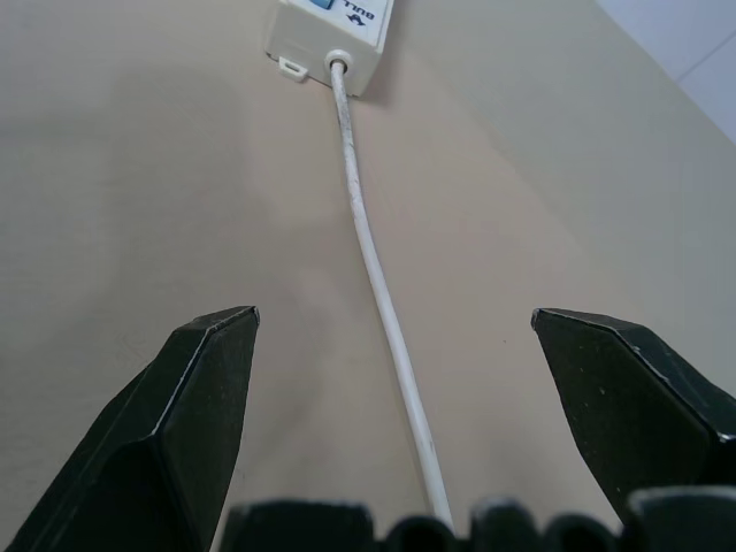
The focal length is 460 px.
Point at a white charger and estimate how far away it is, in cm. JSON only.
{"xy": [315, 33], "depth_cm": 21.9}
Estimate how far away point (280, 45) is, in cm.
22.5
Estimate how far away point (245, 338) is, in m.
0.094
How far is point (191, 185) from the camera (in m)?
0.174
